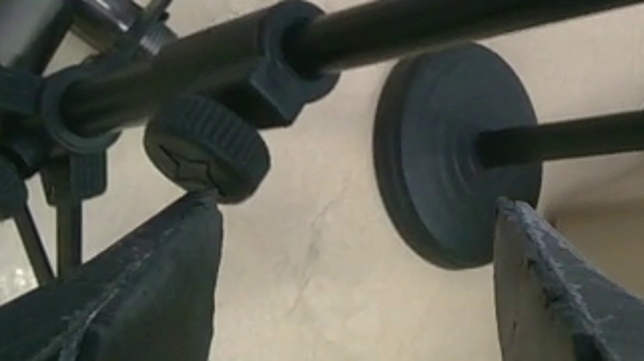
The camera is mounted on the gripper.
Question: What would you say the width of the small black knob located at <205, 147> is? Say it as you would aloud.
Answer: Two centimetres

